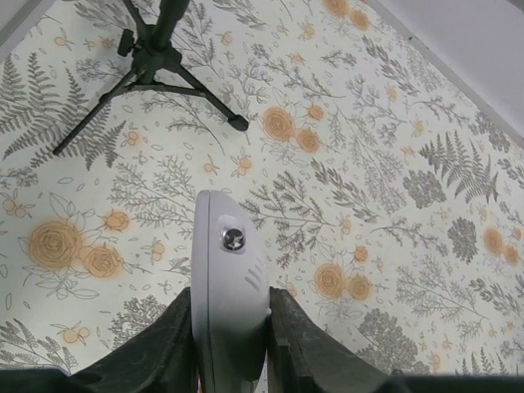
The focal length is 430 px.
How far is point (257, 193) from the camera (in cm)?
45.1
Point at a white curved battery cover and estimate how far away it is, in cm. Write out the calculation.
Pixel: (230, 301)
Endpoints: (192, 334), (263, 334)
Size in the image = 263 - 192 = 71 px
Actual size ≈ 1.9 cm
Distance from the camera = focal length * actual size / size in the image = 430 * 1.9 / 71 = 11.5 cm
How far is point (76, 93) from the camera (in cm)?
38.9
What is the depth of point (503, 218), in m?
0.617
